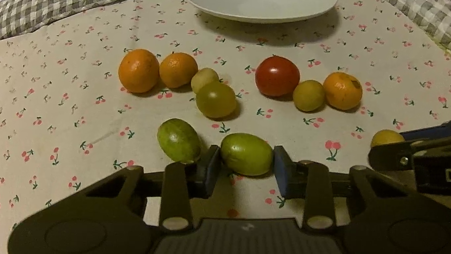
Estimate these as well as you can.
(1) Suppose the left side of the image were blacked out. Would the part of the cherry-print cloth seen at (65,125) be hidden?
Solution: yes
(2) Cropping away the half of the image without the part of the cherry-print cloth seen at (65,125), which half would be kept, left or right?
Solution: left
